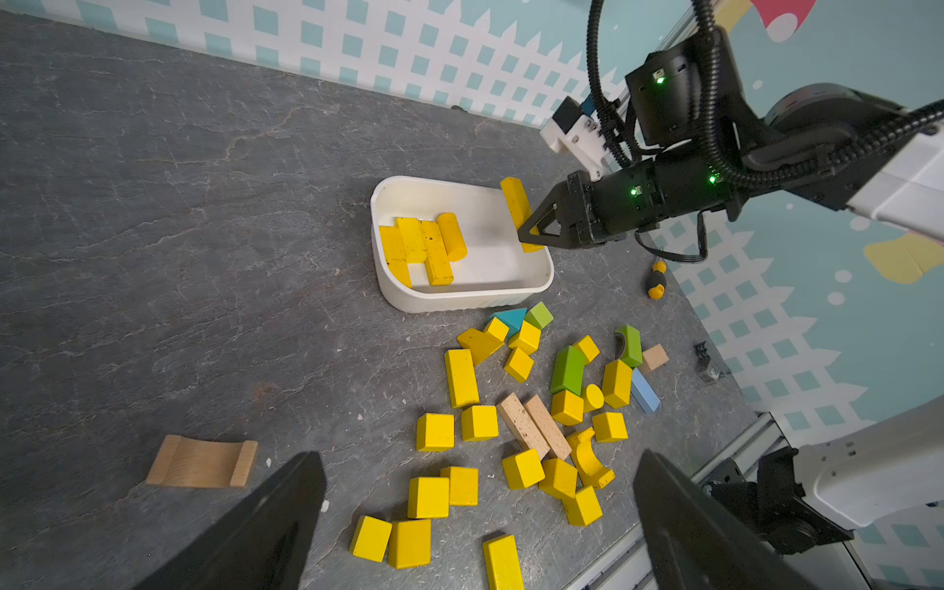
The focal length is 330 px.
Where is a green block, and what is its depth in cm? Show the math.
Location: (568, 365)
Edges: (565, 389), (573, 346)
Apparent size = √((573 - 565)² + (389 - 346)²) = 44 px
Physical size ≈ 5.9 cm
Distance = focal length × physical size / apparent size = 330 × 5.9 / 44 = 44.3 cm
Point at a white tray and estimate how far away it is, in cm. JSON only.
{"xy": [499, 275], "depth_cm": 50.1}
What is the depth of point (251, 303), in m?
0.331
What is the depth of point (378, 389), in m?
0.348
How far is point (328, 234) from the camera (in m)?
0.405
